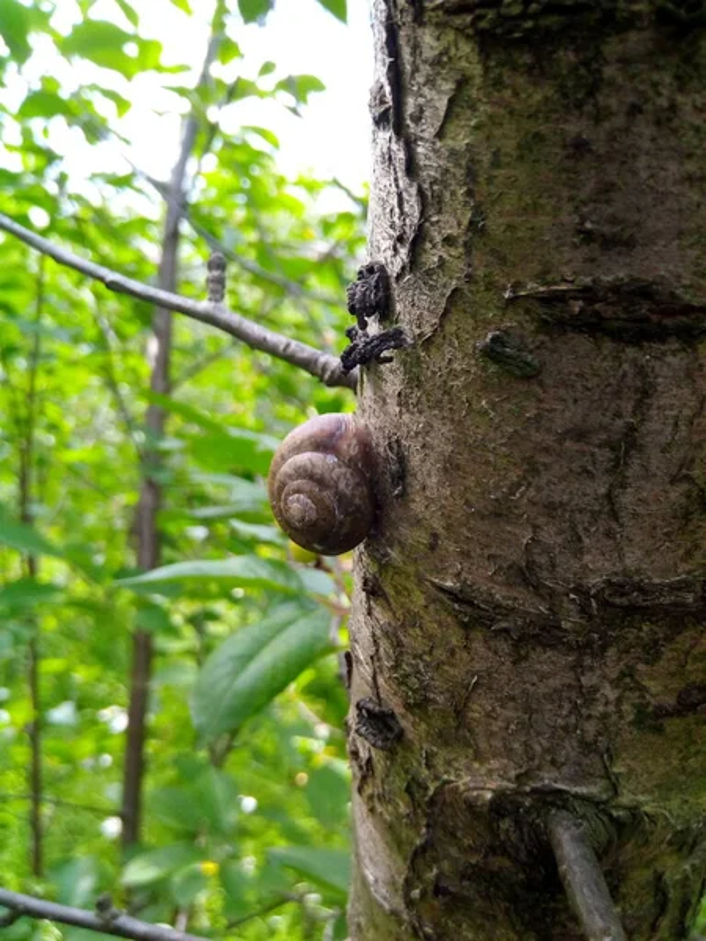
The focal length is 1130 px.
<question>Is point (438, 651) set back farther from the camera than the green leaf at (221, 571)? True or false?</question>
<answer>False.</answer>
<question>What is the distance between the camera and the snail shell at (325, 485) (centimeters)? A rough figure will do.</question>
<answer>About 18 cm.</answer>
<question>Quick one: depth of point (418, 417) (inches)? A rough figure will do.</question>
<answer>About 7 in.</answer>
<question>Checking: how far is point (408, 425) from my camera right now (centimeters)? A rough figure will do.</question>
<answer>About 17 cm.</answer>
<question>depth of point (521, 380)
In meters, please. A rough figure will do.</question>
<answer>About 0.16 m.</answer>
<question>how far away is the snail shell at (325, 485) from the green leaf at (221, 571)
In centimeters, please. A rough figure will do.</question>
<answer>About 9 cm.</answer>
